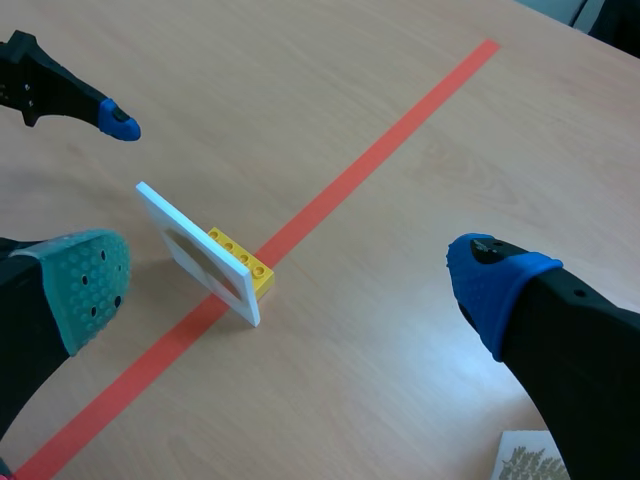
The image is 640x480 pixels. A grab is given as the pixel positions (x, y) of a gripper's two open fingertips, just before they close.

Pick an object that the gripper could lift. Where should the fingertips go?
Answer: [[174, 267], [211, 220]]

